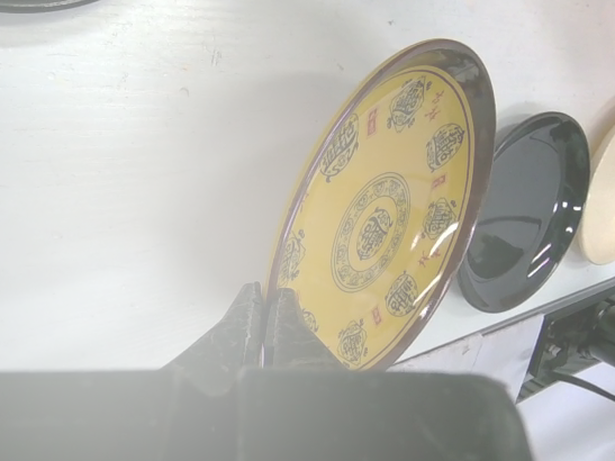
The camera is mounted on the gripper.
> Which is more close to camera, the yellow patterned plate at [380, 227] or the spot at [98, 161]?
The spot at [98, 161]
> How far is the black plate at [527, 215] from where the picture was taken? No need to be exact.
34 cm
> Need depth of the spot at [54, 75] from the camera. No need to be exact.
16 cm
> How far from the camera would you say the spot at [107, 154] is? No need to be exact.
17 cm
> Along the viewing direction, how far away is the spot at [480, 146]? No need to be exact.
21 cm
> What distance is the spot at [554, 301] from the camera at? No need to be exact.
44 cm
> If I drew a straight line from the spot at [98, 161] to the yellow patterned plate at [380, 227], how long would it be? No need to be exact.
12 cm
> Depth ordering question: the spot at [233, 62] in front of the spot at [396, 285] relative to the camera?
Yep
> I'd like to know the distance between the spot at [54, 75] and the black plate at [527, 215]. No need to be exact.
32 cm
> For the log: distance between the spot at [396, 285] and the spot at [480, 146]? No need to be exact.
8 cm
